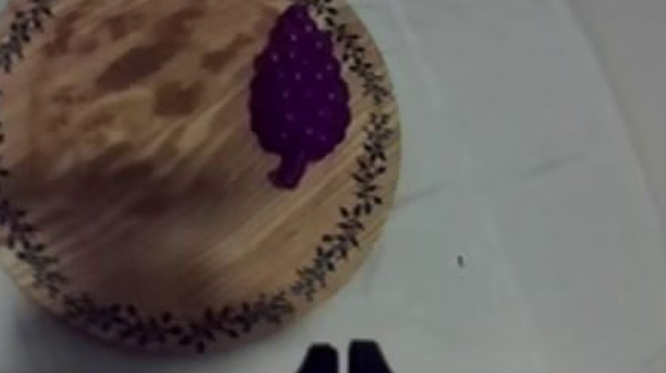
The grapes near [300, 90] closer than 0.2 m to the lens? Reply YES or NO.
NO
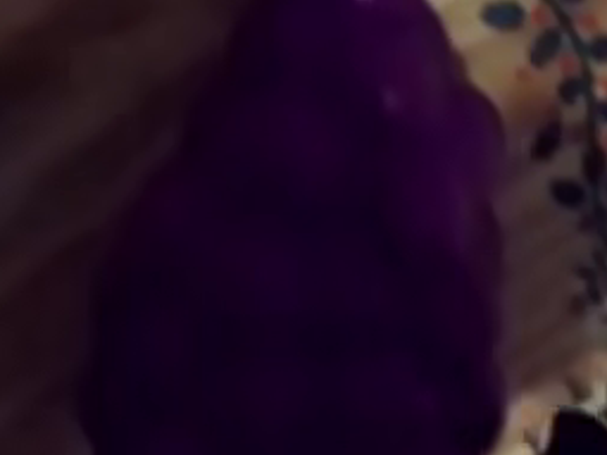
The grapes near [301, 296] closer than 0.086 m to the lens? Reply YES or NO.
NO
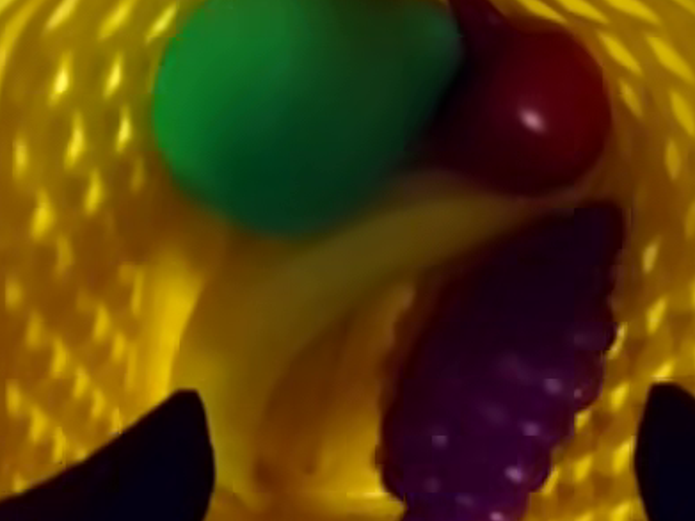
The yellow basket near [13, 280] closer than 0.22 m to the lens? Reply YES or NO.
YES
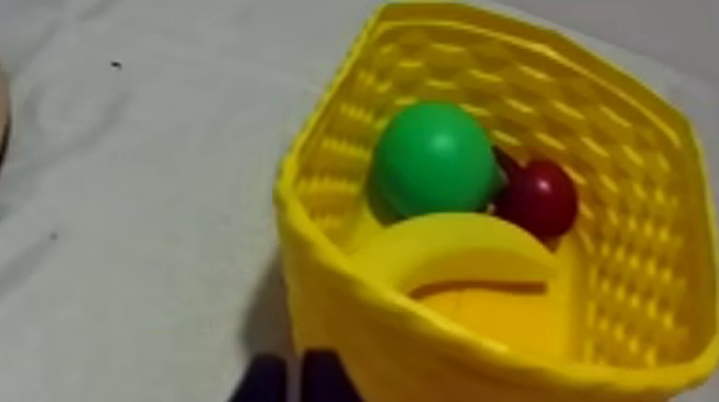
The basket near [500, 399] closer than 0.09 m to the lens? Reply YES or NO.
NO
